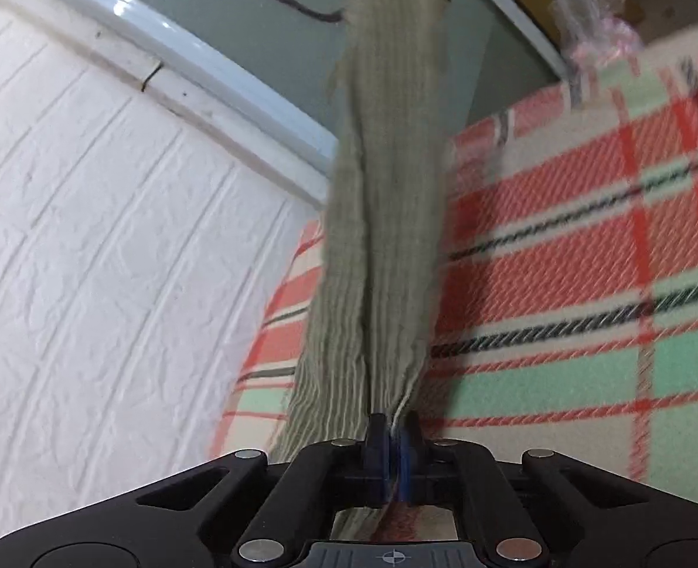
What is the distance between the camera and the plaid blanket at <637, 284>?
Roughly 12.3 centimetres from the viewpoint.

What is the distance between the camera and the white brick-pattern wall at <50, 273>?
Roughly 34.1 centimetres from the viewpoint.

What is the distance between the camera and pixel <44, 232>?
Roughly 34.5 centimetres from the viewpoint.

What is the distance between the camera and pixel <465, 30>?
Roughly 82.8 centimetres from the viewpoint.

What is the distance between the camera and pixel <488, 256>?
Roughly 19.2 centimetres from the viewpoint.

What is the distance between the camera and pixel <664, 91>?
Roughly 14.0 centimetres from the viewpoint.

